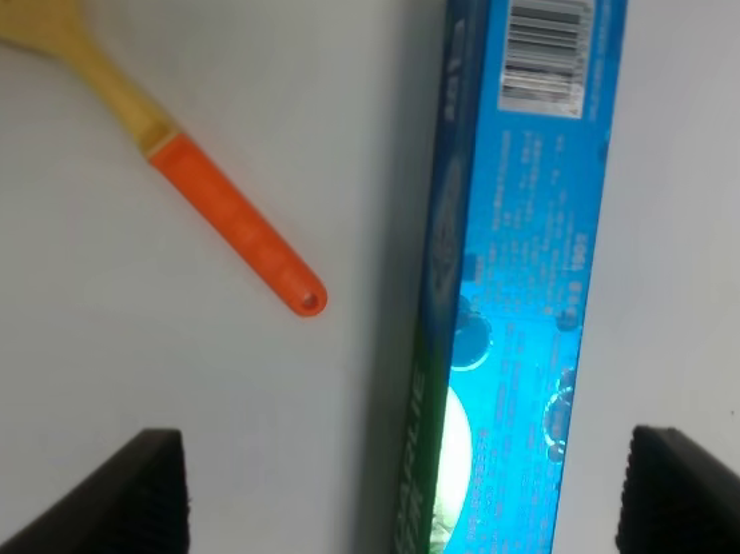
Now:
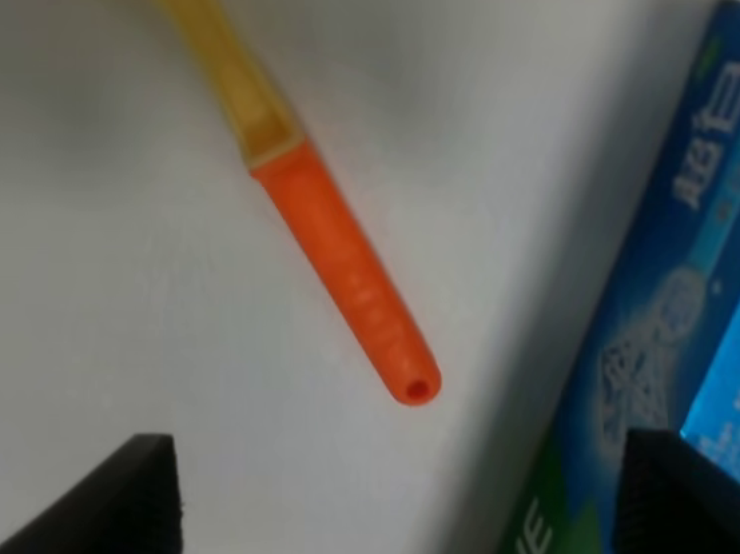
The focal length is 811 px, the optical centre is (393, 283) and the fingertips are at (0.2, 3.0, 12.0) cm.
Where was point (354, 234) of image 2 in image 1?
[232, 193]
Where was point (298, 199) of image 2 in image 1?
[186, 176]
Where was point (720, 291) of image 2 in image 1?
[466, 161]
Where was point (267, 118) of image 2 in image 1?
[153, 125]
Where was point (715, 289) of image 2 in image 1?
[464, 161]
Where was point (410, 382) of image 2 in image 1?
[303, 298]
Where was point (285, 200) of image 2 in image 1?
[177, 178]
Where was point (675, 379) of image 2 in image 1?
[455, 230]
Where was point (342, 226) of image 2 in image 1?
[222, 189]
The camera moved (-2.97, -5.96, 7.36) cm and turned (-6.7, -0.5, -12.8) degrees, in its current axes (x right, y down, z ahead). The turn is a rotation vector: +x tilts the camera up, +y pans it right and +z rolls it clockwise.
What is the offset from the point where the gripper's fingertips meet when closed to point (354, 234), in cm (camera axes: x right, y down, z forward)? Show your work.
Same point in image 1: (232, 193)
Lens distortion: small
With the camera's turn undone = (232, 193) rotated by (6.7, 0.5, 12.8) degrees = (271, 63)
Shift in y = 63 - 234 = -171 px
Pixels from centre = 63 - 283 = -220 px
Depth = (focal length * move down - pixels from centre * move ahead) / shift = (811 * (-5.96) - (-220) * 7.36) / (-171) = (-4833.56 - (-1619.2)) / (-171) = -3214.36 / (-171) = 18.8 cm
Right of the camera = (x - centre x) * depth / focal length = (354 - 393) * 18.8 / 811 = -0.9 cm
Down from the camera = (y - centre y) * depth / focal length = (234 - 283) * 18.8 / 811 = -1.1 cm
From the fingertips = (right, down, depth) - fingertips = (-0.9, -1.1, 18.8) - (0.2, 3.0, 12.0) = (-1.1, -4.1, 6.8) cm
Between the fingers? no
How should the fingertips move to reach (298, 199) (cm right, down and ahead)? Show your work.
Same point in image 1: (186, 176)
Lens distortion: small
With the camera's turn undone = (186, 176) rotated by (6.7, 0.5, 12.8) degrees = (228, 35)
Shift in y = 35 - 199 = -164 px
Pixels from centre = 35 - 283 = -248 px
Depth = (focal length * move down - pixels from centre * move ahead) / shift = (811 * (-5.96) - (-248) * 7.36) / (-164) = (-4833.56 - (-1825.28)) / (-164) = -3008.28 / (-164) = 18.3 cm
Right of the camera = (x - centre x) * depth / focal length = (298 - 393) * 18.3 / 811 = -2.1 cm
Down from the camera = (y - centre y) * depth / focal length = (199 - 283) * 18.3 / 811 = -1.9 cm
From the fingertips = (right, down, depth) - fingertips = (-2.1, -1.9, 18.3) - (0.2, 3.0, 12.0) = (-2.3, -4.9, 6.3) cm
Between the fingers? no
